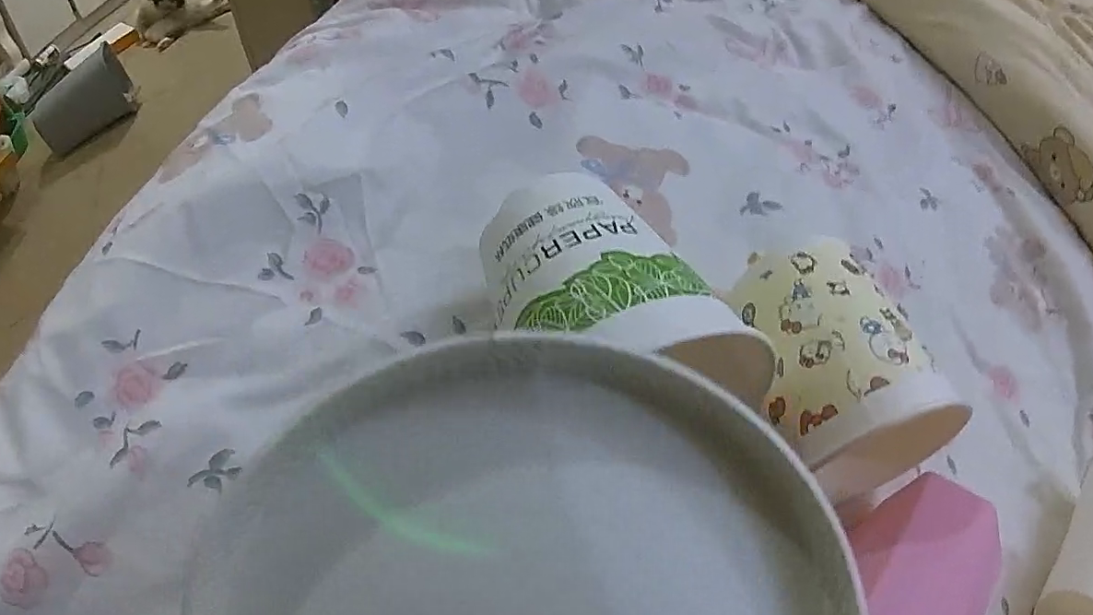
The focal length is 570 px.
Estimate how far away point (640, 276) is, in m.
0.13
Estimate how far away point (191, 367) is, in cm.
18.1
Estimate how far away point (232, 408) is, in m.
0.18
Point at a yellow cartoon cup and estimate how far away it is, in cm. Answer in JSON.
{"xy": [861, 401], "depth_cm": 12.7}
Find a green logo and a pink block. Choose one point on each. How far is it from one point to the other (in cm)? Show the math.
Green logo: pixel (620, 280), depth ~ 13.2 cm
Pink block: pixel (927, 551), depth ~ 12.0 cm
Offset in the image plane ~ 11.1 cm
Depth offset = 13.2 - 12.0 = 1.2 cm
Distance = sqrt(offset in the image plane**2 + depth offset**2) = sqrt(11.1**2 + 1.2**2) = 11.2 cm
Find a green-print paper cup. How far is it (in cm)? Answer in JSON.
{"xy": [574, 260], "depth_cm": 14.1}
